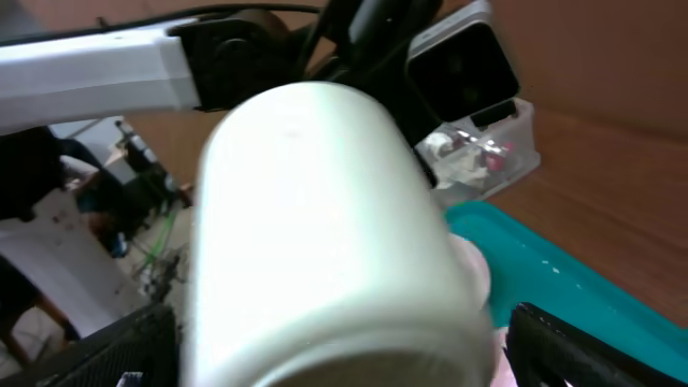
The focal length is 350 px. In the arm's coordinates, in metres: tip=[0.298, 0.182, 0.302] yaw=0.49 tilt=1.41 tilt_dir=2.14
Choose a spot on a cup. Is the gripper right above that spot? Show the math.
Cup: at (321, 215)
Spot straight below the gripper: (340, 319)
Error right in the image: about 0.012 m, ignoring height (the point only appears left of the landing spot because of the viewpoint)
Error up in the image: about -0.004 m
Image right, in the arm's axes = (cos(yaw), sin(yaw)) = (cos(0.49), sin(0.49)) = (0.882, 0.471)
Image up, in the arm's axes = (-sin(yaw), cos(yaw)) = (-0.471, 0.882)
Move = error right * image right + error up * image up = 0.012 * (0.882, 0.471) + (-0.004) * (-0.471, 0.882) = (0.012, 0.002) m
Goal = tip + move = (0.298, 0.182) + (0.012, 0.002) = (0.310, 0.184) m
Length of the move = sqrt(0.012^2 + 0.002^2) = 0.012 m
Lined up (within 0.02 m)? 0.012 < 0.02, so yes
